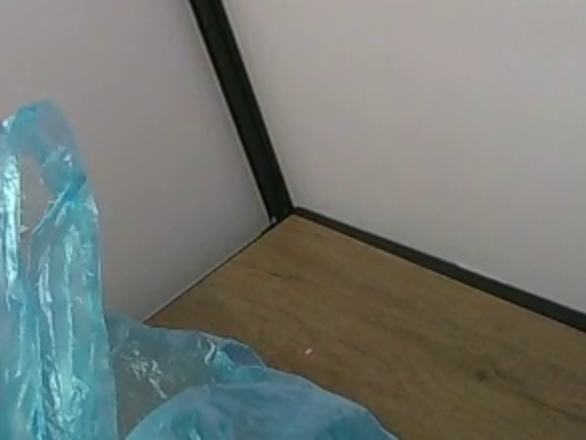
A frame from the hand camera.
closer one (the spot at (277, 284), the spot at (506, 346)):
The spot at (506, 346)
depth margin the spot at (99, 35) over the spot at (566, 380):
17 cm
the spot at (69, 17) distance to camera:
86 cm
